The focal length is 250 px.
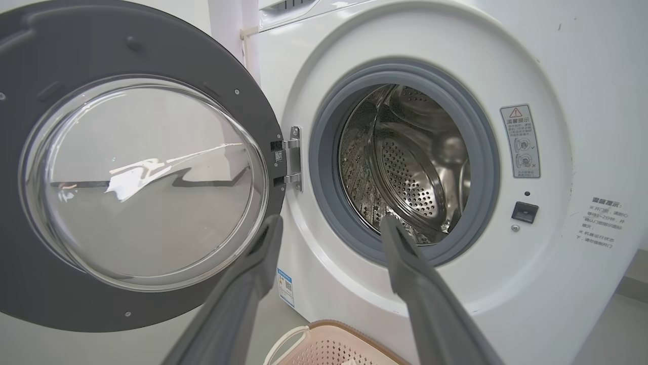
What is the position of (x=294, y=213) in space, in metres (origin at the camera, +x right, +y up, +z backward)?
(-0.062, -0.075, -0.564)

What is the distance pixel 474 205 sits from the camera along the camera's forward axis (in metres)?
0.313

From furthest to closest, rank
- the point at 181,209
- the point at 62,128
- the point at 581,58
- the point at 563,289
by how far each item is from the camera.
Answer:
the point at 181,209, the point at 62,128, the point at 563,289, the point at 581,58

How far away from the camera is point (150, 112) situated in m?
0.358

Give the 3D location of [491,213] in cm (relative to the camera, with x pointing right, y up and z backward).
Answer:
(21.1, -4.1, -30.5)

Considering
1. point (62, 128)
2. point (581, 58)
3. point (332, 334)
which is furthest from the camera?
point (332, 334)

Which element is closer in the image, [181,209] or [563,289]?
[563,289]

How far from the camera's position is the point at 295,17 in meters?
0.422

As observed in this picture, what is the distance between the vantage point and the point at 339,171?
0.554 m

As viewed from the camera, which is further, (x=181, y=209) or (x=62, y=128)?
(x=181, y=209)

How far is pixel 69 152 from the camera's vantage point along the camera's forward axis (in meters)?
0.313

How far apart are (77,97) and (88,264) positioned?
0.231 metres

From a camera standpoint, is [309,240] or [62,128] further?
[309,240]

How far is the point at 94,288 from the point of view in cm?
34.8

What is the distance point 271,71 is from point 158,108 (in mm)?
225

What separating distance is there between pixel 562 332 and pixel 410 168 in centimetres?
50.0

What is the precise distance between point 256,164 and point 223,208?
102 mm

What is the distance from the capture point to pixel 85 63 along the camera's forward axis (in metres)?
0.303

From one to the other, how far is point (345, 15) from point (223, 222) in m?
0.399

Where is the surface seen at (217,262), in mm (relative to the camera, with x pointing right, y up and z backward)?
(-198, -157, -470)

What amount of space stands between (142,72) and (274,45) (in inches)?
9.19

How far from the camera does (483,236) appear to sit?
31.8 cm

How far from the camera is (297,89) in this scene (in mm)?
474
